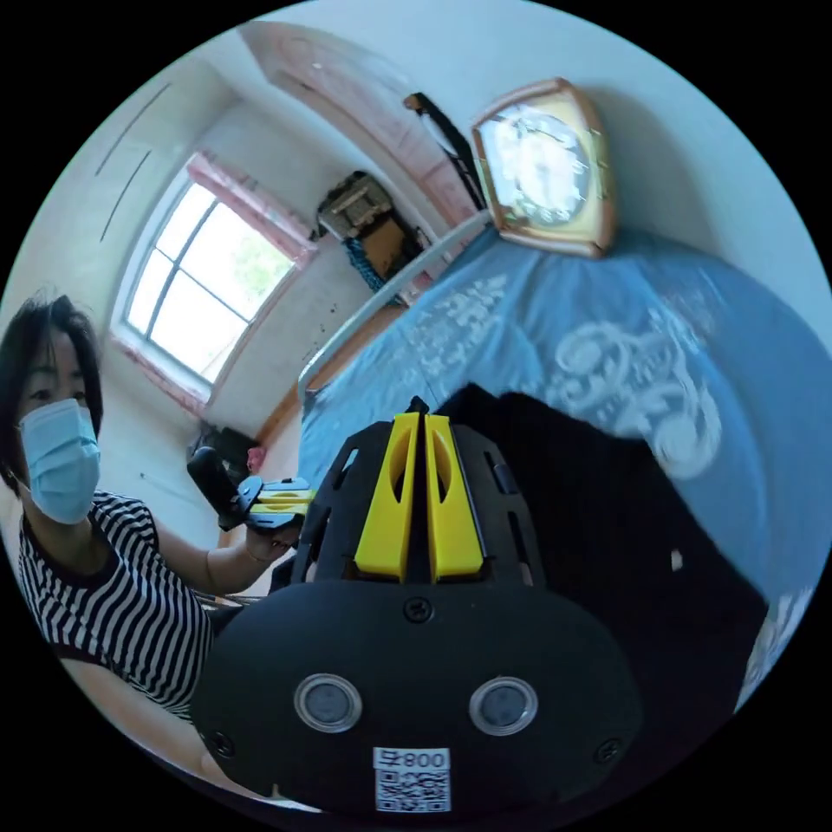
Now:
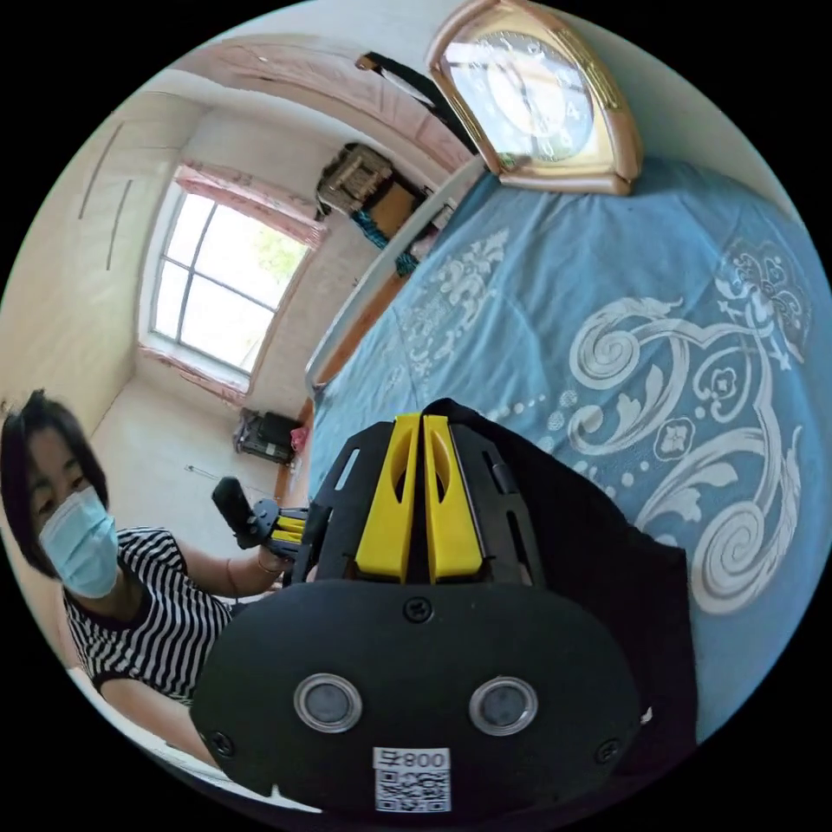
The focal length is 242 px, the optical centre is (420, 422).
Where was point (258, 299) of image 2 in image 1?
[235, 308]
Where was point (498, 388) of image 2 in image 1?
[508, 379]
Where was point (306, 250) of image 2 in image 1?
[291, 267]
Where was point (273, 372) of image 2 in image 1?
[237, 386]
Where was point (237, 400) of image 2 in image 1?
[196, 410]
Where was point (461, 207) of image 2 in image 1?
[465, 251]
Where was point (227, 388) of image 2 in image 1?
[188, 396]
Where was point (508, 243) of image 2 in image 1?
[507, 285]
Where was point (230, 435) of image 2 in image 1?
[184, 446]
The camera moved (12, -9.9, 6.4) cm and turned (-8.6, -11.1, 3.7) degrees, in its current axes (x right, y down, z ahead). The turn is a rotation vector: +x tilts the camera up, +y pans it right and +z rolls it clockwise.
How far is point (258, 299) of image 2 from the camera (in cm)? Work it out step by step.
In image 1: (235, 308)
Lens distortion: too large to triangulate
Depth by eye ≈ 275.4 cm
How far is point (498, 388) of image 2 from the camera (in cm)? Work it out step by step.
In image 1: (508, 379)
Lens distortion: small
Without the rotation = (508, 379) rotated by (8.6, 11.1, -3.7) degrees = (567, 326)
Disparity in x = 567 − 498 = 69 px
Pixels from centre = 567 − 420 = 147 px
Depth = (focal length × move right − pixels from centre × move ahead) / disparity = (242 × 12 − 147 × 6.4) / 69 = (2904 − 940.8) / 69 = 1963.2 / 69 = 28.5 cm
